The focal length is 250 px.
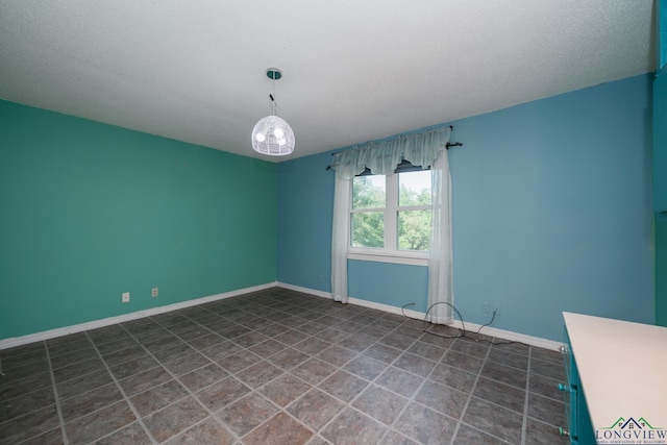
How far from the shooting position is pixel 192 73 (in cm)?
204

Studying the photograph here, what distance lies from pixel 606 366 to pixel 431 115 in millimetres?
2558

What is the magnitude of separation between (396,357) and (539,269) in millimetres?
1628

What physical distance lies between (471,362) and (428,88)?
2439mm

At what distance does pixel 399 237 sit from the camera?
349 centimetres

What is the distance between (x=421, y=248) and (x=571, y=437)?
2.26 m

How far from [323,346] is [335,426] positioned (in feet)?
3.27

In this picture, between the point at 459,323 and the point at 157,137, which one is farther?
the point at 157,137

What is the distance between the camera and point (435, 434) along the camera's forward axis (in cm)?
145

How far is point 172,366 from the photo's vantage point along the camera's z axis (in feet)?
6.99

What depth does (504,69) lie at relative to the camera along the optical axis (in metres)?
1.98

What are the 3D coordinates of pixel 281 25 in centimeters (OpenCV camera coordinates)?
(-32, -121, 154)

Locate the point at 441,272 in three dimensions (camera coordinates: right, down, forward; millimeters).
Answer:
(1249, 579, 2908)

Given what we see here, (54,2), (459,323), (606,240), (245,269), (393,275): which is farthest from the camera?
(245,269)

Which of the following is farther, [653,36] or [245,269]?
[245,269]

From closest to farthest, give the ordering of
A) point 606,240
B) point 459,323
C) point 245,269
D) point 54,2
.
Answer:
point 54,2 < point 606,240 < point 459,323 < point 245,269

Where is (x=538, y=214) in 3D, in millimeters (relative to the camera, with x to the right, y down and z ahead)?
(1996, -81, 2447)

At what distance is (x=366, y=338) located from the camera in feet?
8.75

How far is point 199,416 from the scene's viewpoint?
61.9 inches

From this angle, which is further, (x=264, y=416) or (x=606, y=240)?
(x=606, y=240)

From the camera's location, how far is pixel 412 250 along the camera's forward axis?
11.0 feet

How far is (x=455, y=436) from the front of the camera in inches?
56.4

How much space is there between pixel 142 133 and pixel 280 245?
8.85ft
